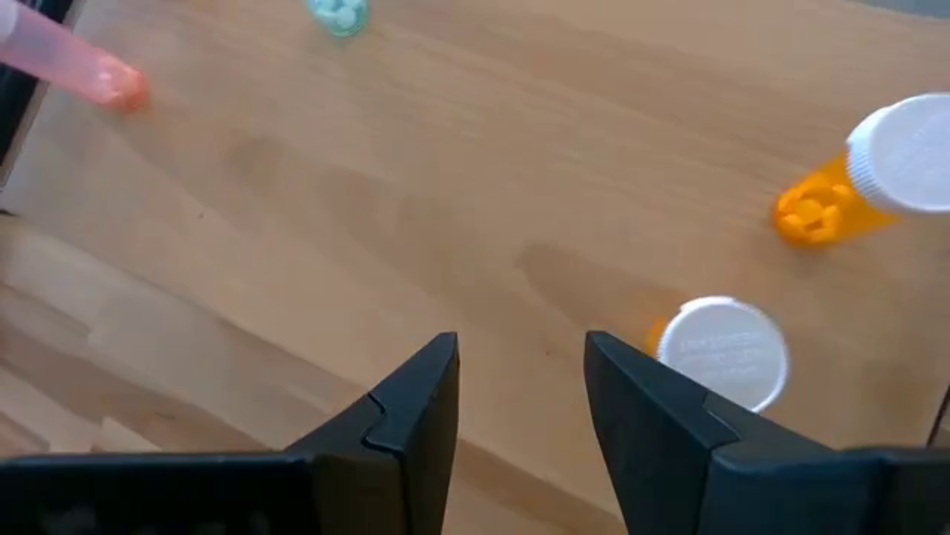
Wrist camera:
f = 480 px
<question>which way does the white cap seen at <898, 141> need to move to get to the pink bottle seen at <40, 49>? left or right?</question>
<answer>left</answer>
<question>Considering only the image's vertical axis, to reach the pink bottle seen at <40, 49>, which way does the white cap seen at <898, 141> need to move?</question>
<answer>up</answer>
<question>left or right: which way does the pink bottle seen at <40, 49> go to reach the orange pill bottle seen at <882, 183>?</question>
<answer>right</answer>
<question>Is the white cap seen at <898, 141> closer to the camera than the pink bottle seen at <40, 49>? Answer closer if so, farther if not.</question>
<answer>closer</answer>
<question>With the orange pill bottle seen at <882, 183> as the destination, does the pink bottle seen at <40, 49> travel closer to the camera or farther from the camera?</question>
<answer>closer</answer>
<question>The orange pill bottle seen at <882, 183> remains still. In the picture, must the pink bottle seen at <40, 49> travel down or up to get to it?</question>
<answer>down</answer>
